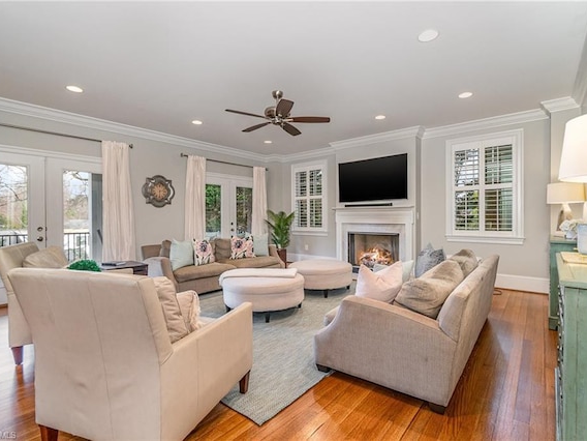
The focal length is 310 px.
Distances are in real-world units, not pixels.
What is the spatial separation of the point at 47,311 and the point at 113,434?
25.4 inches

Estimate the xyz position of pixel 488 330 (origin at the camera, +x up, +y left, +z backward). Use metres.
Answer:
(-1.13, -2.01, -3.10)

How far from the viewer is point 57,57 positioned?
292cm

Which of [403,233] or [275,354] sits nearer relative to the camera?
[275,354]

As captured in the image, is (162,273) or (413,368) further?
(162,273)

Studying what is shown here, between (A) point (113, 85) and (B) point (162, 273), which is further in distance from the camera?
(B) point (162, 273)

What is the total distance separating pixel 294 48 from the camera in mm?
2697

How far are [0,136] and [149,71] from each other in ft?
8.16

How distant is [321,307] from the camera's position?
3859 millimetres

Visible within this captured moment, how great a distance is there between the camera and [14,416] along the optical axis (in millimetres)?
1902

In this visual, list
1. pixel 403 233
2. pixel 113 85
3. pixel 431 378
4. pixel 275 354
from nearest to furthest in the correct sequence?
1. pixel 431 378
2. pixel 275 354
3. pixel 113 85
4. pixel 403 233

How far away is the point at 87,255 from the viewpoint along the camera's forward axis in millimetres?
4853

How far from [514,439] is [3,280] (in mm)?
3642

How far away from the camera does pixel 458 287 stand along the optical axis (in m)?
1.92

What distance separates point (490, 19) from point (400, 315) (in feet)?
7.56

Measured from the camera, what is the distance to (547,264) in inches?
170

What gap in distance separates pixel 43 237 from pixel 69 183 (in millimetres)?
839

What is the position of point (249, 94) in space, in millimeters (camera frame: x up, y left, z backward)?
(1510, 523, -3706)

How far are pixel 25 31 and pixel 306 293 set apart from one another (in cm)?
405

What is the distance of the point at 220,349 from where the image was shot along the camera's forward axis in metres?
1.69

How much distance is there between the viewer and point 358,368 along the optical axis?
213 centimetres

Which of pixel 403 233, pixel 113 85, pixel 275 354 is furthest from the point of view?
pixel 403 233

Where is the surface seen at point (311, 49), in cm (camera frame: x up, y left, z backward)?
(152, -16, -271)
